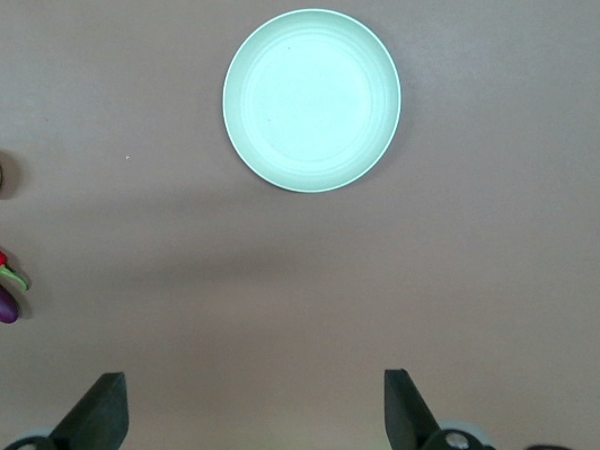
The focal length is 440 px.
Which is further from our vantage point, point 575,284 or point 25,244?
point 25,244

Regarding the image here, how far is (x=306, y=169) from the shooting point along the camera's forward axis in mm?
583

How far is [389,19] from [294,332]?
443 millimetres

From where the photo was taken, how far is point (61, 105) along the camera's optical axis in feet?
1.95

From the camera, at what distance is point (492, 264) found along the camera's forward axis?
1.983 feet

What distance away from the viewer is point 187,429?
69.1 centimetres

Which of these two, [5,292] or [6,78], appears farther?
[5,292]

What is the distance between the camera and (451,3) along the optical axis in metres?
0.54

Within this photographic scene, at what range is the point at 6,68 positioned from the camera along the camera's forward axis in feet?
1.93

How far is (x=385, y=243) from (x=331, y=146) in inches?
6.01

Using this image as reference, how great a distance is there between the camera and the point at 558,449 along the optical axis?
10.0 centimetres

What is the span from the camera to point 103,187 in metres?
0.62

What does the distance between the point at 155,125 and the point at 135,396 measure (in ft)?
1.39

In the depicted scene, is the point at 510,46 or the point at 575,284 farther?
the point at 575,284

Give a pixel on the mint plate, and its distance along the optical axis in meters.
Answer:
(310, 100), 0.571 meters

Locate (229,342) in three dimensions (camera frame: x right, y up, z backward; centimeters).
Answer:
(-10.6, -17.6, -65.4)

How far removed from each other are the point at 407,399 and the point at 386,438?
0.61m

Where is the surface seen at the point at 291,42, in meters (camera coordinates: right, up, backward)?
(-0.011, 0.234, -0.555)
